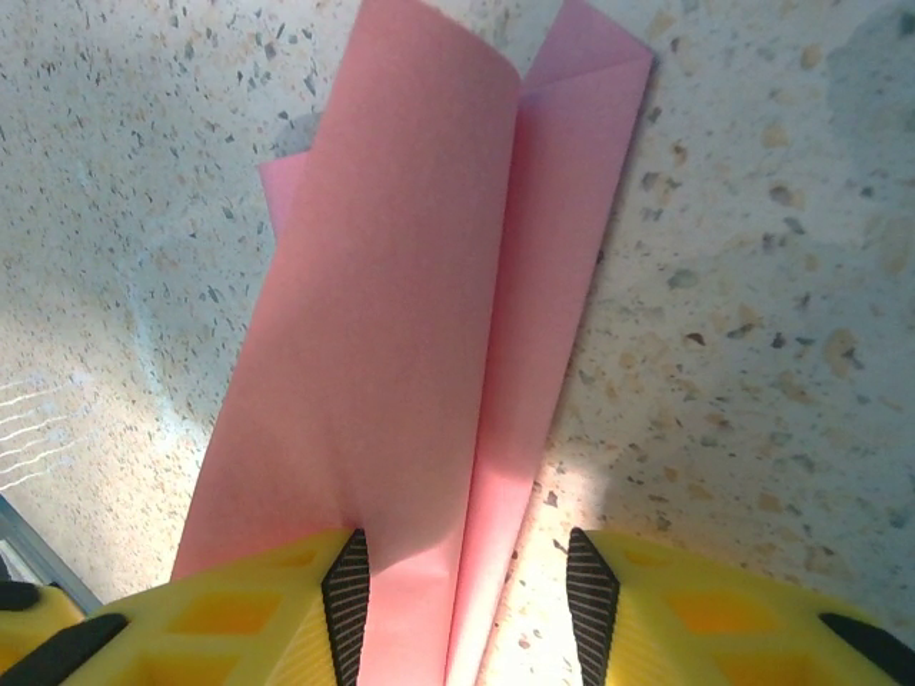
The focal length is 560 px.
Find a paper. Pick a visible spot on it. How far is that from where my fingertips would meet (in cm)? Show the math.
Where the fingertips would meet: at (467, 556), depth ≈ 9.3 cm
Paper: at (350, 418), depth ≈ 7.9 cm
Forward = object depth - fingertip depth = 7.9 - 9.3 = -1.4 cm
Right of the fingertips ≈ -1.7 cm
Down from the fingertips ≈ -2.5 cm
Straight-line distance = √(forward² + right² + down²) = √((-1.4)² + (-1.7)² + (-2.5)²) = 3.3 cm
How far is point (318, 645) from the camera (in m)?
0.07
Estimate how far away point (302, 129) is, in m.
0.11
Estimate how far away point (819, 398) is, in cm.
6.8
